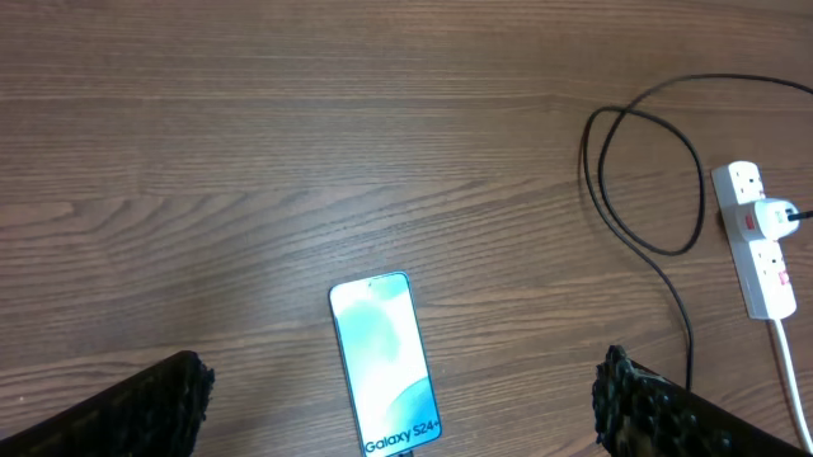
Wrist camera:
find the forward offset of the phone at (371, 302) from the fingertips along the tool axis
[a] 44.2 cm
[b] 24.1 cm

b

What lateral offset do the fingertips have to make up to be aligned with the phone?
[a] 3.3 cm left
[b] 3.3 cm right

a

